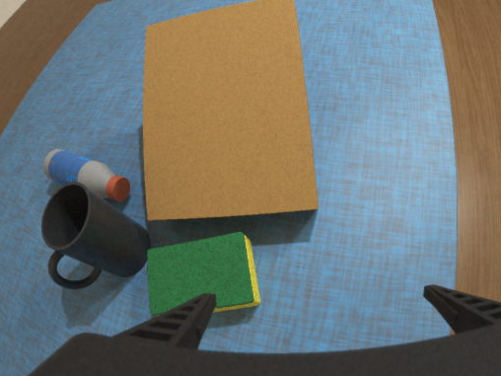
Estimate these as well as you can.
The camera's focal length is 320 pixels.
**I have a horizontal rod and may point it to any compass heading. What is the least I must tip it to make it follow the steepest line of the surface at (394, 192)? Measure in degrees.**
0°

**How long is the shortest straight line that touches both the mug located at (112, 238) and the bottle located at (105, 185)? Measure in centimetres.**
1.9 cm

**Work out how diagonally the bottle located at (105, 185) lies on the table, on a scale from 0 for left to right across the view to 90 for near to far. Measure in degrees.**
20°

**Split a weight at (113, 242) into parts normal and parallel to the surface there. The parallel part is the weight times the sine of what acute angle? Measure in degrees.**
90°

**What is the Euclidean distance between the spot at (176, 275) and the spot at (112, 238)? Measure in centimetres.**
7.1 cm

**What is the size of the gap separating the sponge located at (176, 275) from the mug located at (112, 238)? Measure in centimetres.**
1.7 cm

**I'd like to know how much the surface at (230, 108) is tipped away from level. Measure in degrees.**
25°

